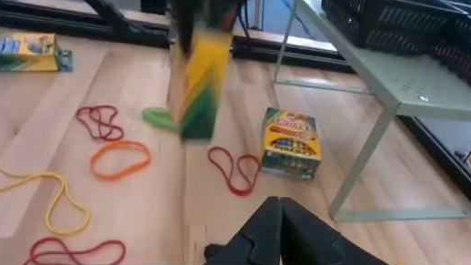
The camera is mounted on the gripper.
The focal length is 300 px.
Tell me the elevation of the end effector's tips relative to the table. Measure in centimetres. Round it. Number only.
16

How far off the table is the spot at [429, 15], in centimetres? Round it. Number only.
20

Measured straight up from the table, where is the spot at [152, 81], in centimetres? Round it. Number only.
0

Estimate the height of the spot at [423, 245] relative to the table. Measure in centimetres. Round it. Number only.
0

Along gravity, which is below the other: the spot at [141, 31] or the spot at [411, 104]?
spot at [141, 31]

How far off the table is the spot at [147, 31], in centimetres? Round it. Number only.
2

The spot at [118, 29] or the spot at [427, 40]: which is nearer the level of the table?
spot at [118, 29]

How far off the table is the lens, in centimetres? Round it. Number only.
25

